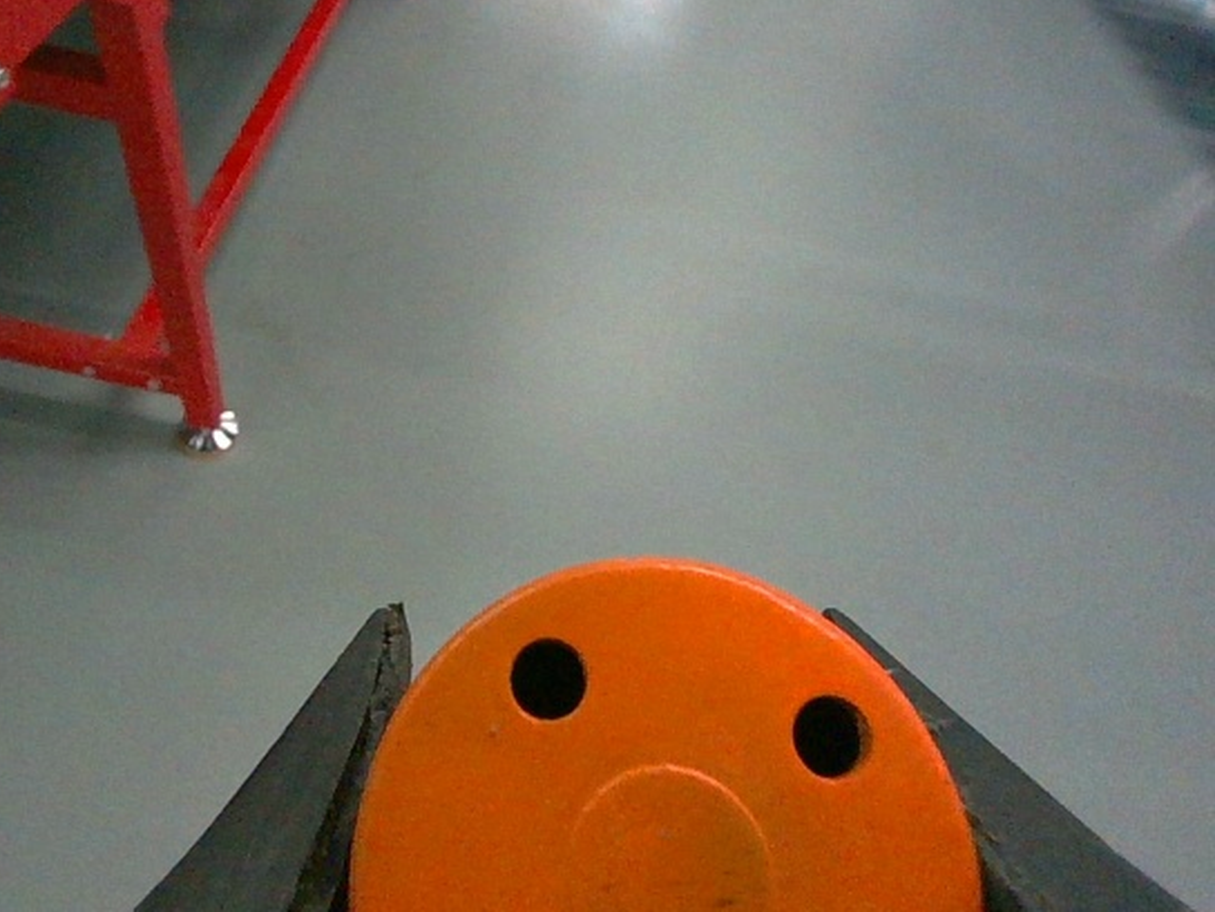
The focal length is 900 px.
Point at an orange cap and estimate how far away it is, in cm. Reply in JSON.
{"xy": [668, 765], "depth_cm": 6.6}
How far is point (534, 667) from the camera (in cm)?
6.9
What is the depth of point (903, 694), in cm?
7.3
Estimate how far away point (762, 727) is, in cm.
6.6
